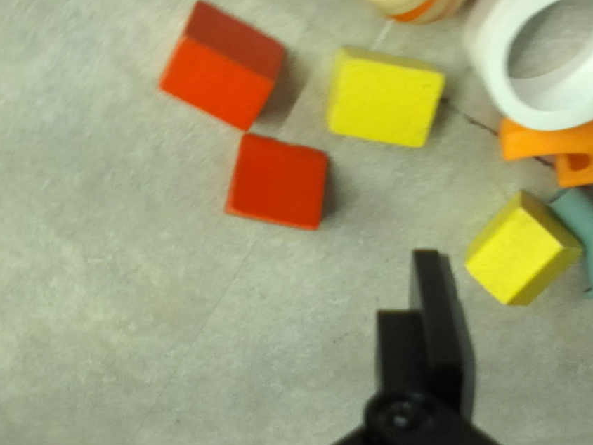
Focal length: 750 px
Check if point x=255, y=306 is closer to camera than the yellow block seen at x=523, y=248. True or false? False
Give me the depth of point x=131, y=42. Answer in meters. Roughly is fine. Approximately 0.33m
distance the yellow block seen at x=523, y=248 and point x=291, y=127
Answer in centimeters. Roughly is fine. Approximately 12cm
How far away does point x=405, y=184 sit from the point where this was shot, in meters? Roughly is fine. Approximately 0.36m
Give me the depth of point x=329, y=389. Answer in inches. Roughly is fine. Approximately 17in
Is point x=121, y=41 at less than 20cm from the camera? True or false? False
